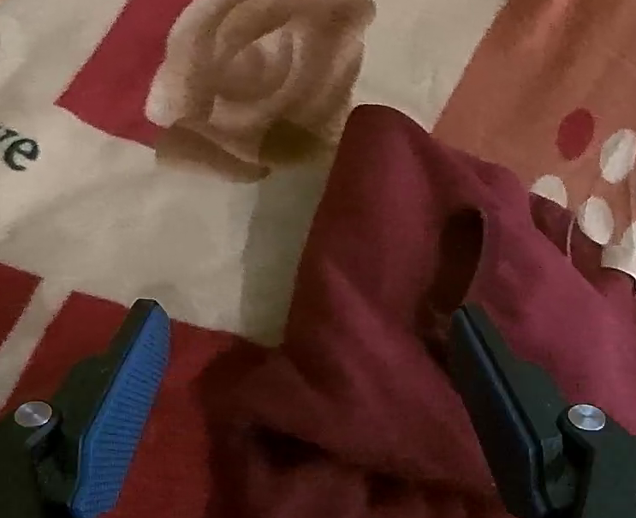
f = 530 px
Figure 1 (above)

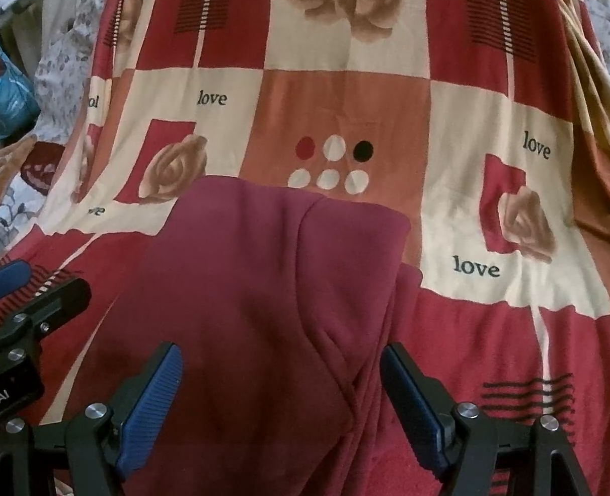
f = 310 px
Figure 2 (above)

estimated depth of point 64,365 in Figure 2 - 19 cm.
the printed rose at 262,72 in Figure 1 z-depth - 26 cm.
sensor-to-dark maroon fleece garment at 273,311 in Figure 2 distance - 16 cm.
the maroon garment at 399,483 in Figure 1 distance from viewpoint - 17 cm.
